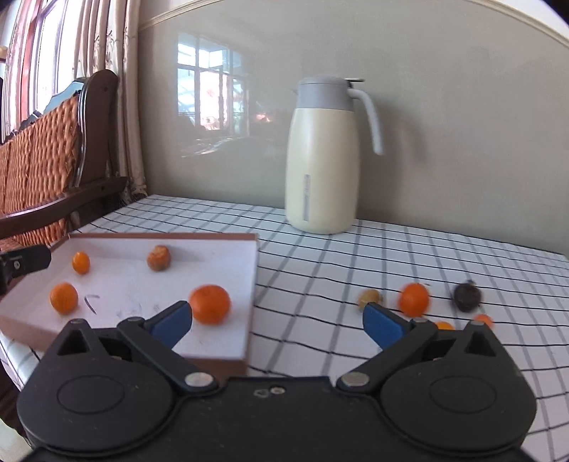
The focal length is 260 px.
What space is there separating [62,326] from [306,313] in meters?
0.297

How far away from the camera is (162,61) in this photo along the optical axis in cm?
58.3

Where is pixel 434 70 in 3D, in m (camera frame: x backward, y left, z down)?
(-0.390, -0.321, -0.352)

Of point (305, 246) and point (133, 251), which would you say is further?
point (305, 246)

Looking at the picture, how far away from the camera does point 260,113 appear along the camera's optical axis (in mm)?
565

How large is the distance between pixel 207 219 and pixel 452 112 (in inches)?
22.25

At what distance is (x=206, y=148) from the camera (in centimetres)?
64.7

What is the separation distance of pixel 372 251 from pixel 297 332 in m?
0.220

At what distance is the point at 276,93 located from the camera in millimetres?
532

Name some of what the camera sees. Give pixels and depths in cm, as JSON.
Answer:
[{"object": "grey lid", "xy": [324, 95], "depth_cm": 38.1}, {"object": "large round orange mandarin", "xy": [210, 304], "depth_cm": 24.9}, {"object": "orange fruit", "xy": [413, 299], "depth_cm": 25.9}, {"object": "small oval kumquat", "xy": [81, 262], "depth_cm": 32.0}, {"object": "black-and-white checked tablecloth", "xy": [392, 249], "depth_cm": 42.2}]

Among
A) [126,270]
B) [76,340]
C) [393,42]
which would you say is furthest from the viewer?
[393,42]

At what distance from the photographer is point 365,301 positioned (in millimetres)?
274

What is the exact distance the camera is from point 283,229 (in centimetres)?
49.0

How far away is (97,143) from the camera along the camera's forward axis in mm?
598

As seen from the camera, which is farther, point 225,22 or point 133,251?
point 225,22

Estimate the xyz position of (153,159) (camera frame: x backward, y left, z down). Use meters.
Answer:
(-0.721, 0.377, -0.251)

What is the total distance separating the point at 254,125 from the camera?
1.905 feet

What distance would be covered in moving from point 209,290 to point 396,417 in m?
0.236
